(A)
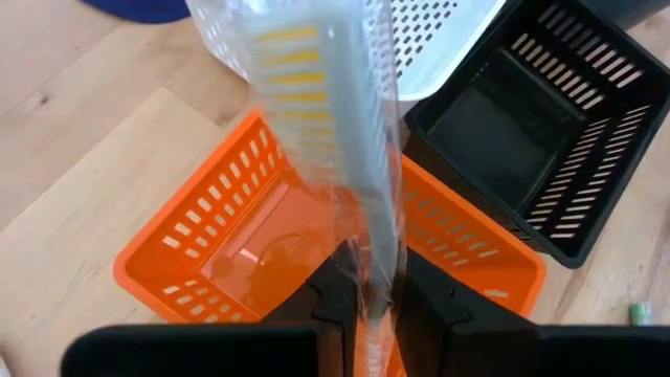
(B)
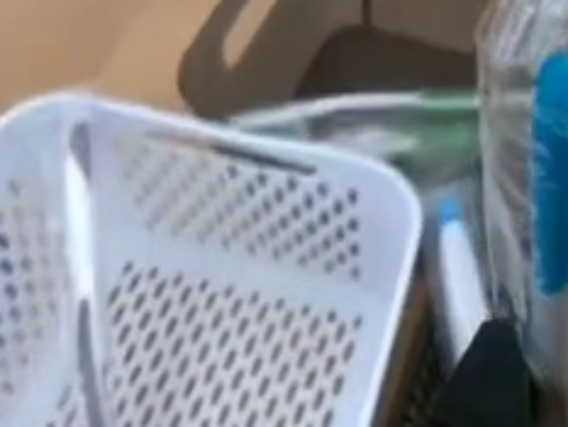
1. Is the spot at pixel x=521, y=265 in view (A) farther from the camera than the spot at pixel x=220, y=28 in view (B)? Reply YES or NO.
NO
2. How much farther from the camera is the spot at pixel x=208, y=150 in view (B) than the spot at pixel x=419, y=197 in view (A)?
12.1 cm
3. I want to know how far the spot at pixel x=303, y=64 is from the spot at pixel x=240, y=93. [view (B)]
Roughly 6.6 cm
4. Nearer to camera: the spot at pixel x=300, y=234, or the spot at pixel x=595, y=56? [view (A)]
The spot at pixel x=300, y=234
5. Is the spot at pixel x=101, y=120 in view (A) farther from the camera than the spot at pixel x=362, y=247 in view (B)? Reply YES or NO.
NO
